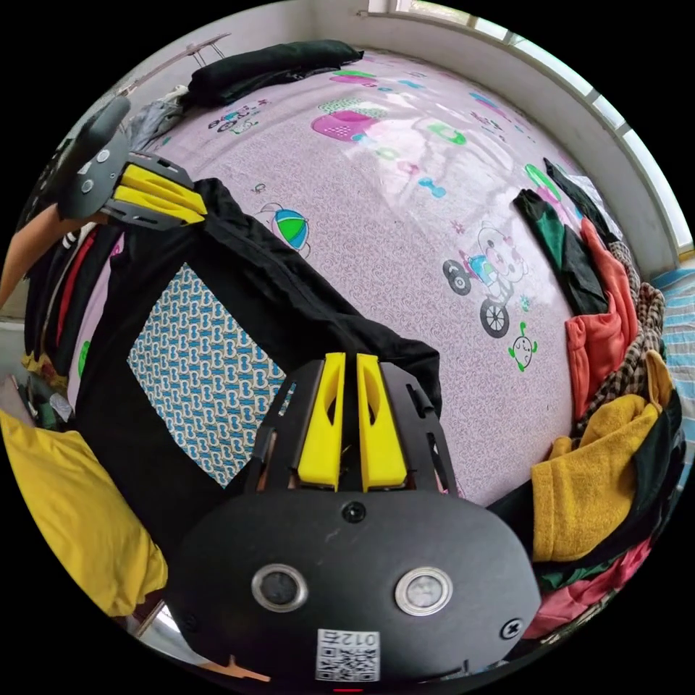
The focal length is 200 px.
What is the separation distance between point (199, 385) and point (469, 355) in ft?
1.137

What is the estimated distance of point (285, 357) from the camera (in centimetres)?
21.9

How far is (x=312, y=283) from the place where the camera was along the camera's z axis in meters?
0.220

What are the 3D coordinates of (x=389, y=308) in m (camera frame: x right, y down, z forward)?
(0.047, -0.052, 0.229)

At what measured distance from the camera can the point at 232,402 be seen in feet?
0.709

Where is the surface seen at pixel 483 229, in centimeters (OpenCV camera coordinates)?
(20.9, -19.3, 23.8)

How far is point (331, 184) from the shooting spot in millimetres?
231

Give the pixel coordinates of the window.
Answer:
(578, 87)

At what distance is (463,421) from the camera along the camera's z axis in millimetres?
230

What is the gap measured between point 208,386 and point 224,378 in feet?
0.094

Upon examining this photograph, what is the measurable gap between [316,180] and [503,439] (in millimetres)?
469

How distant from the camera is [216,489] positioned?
0.696 ft

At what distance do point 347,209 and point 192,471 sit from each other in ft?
1.398

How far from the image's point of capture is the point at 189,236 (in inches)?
8.05

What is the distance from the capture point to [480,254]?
237 millimetres
